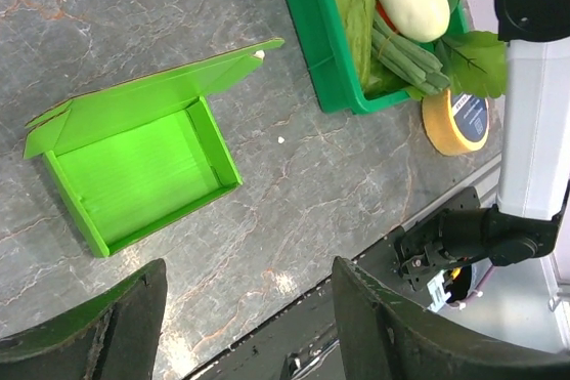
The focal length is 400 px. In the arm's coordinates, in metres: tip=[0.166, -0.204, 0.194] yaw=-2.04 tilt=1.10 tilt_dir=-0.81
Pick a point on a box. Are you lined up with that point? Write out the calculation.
Box: at (137, 157)
Going straight down, the gripper lands at: (115, 267)
Offset right in the image ~ 0.012 m
Offset up in the image ~ 0.086 m
Image right, in the arm's axes = (cos(yaw), sin(yaw)) = (cos(-2.04), sin(-2.04)) = (-0.452, -0.892)
Image up, in the arm's axes = (-sin(yaw), cos(yaw)) = (0.892, -0.452)
Move = offset right * image right + offset up * image up = 0.012 * (-0.452, -0.892) + 0.086 * (0.892, -0.452) = (0.071, -0.050) m
Target = tip + move = (0.166, -0.204) + (0.071, -0.050) = (0.237, -0.254) m
Length of the move = sqrt(0.071**2 + (-0.050)**2) = 0.087 m
Lined up (within 0.02 m)? 0.087 >= 0.02, so no
